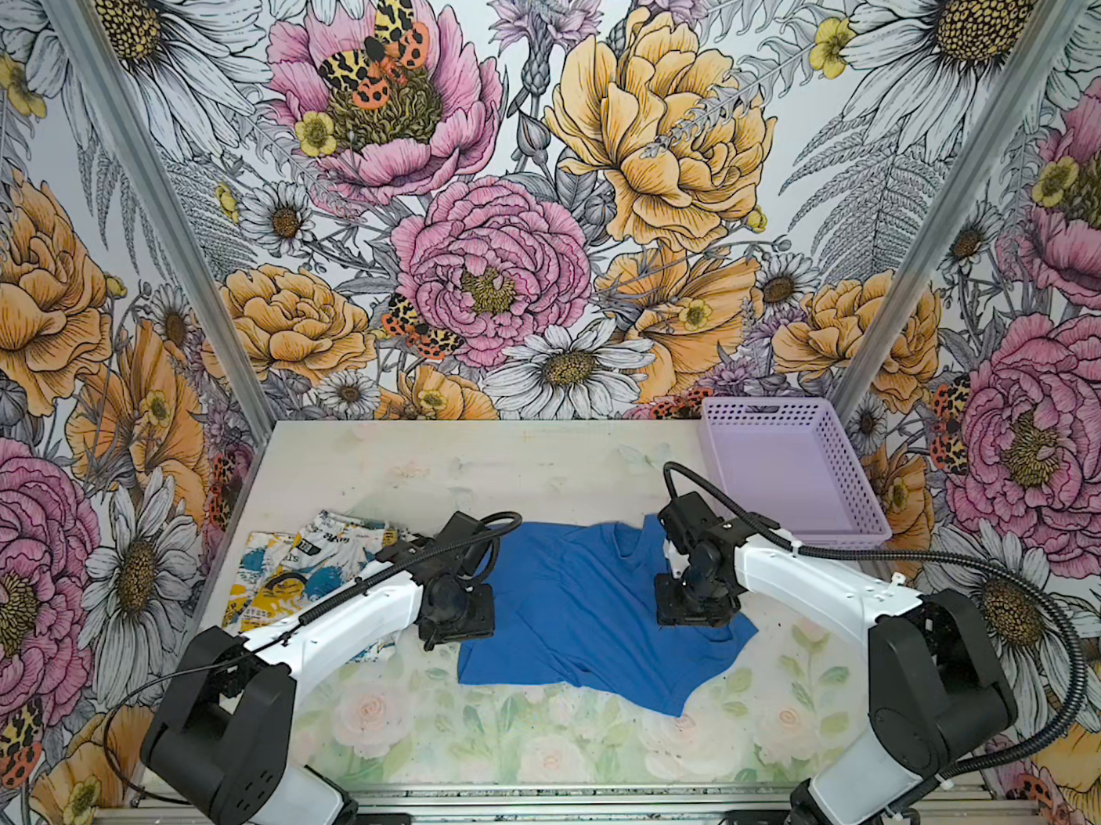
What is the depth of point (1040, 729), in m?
0.455
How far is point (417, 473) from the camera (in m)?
1.156
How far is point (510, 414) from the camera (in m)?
1.264
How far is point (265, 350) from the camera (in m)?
1.133
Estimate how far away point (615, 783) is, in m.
0.813
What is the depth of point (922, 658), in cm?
46.3
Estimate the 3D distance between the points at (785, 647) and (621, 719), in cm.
29.0
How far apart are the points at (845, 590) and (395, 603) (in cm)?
41.8
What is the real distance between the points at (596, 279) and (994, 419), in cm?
63.4
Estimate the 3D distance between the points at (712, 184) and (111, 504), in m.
0.982
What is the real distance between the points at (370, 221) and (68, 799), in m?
0.893
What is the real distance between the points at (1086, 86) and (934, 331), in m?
0.349
